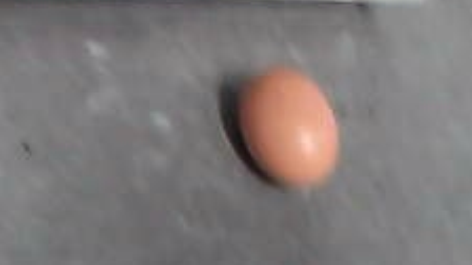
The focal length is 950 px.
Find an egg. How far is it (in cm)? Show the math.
Pixel: (291, 125)
Endpoints: (262, 73), (317, 184)
Span in pixels = sqrt((317 - 262)^2 + (184 - 73)^2) = 124 px
Real span: about 5.9 cm
Depth = focal length * real span / span in pixels = 950 * 5.9 / 124 = 45.2 cm
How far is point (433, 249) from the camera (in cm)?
50.0
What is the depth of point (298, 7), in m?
0.541
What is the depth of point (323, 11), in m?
0.552
